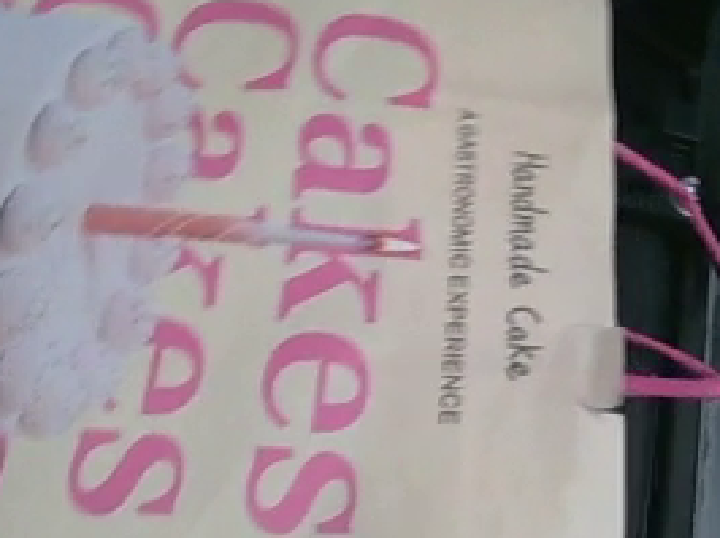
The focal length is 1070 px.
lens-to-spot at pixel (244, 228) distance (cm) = 23.6
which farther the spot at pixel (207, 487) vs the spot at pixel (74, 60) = spot at pixel (74, 60)
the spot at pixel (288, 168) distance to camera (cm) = 24.3
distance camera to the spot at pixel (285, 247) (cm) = 23.5
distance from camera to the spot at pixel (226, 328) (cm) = 22.4
